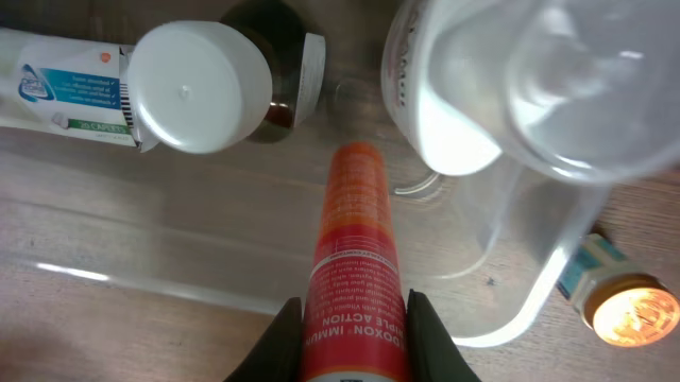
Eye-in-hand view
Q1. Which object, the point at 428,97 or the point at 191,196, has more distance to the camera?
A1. point at 191,196

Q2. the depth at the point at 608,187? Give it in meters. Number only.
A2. 0.199

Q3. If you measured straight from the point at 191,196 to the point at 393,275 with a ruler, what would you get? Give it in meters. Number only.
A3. 0.170

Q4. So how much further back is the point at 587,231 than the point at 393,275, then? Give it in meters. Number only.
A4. 0.120

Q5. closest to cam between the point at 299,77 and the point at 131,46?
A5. point at 299,77

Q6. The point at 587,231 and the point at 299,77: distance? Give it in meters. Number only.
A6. 0.201

